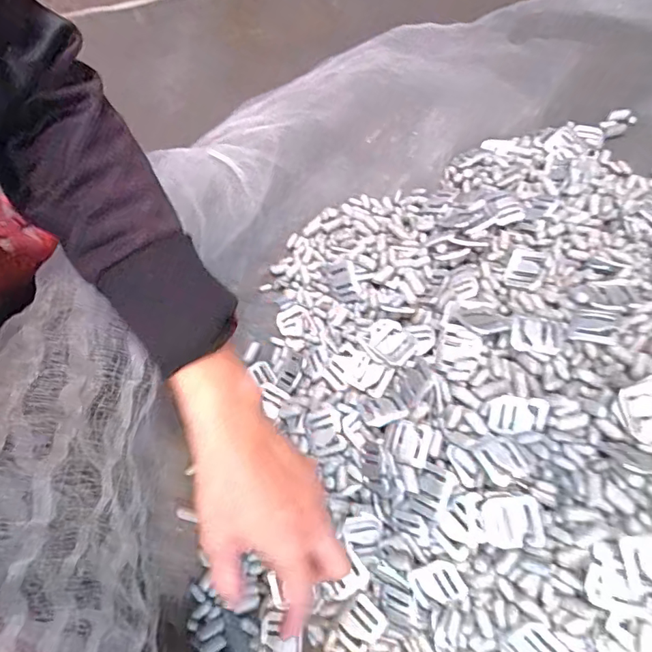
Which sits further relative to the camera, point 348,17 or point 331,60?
point 348,17

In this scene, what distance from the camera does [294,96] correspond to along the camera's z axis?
0.473m

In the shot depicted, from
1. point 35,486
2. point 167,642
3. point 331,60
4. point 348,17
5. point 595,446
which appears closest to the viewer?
point 35,486

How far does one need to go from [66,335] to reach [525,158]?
1.409 feet

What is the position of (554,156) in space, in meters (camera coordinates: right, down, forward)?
(0.220, -0.163, 0.486)

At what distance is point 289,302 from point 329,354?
0.069 meters

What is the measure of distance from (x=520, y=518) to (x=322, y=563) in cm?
12.8

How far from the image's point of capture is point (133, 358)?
33.0cm

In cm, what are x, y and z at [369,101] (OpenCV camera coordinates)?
(4.3, -22.1, 49.7)

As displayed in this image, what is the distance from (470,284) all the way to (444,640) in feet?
0.845

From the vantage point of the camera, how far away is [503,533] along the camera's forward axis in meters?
0.324

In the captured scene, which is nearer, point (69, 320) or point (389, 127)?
point (69, 320)

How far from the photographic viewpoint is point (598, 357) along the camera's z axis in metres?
0.339

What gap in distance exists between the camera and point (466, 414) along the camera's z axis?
0.347 meters

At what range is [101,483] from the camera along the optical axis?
31.1 centimetres

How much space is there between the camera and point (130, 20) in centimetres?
63.0

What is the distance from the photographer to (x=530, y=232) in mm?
426

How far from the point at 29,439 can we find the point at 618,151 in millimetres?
563

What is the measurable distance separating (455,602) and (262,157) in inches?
14.98

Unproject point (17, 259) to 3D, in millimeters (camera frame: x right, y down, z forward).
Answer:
(-294, -63, 481)

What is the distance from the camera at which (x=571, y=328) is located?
353 mm

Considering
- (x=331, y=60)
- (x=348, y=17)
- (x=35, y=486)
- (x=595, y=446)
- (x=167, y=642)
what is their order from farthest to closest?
(x=348, y=17) → (x=331, y=60) → (x=167, y=642) → (x=595, y=446) → (x=35, y=486)

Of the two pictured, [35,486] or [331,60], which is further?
[331,60]
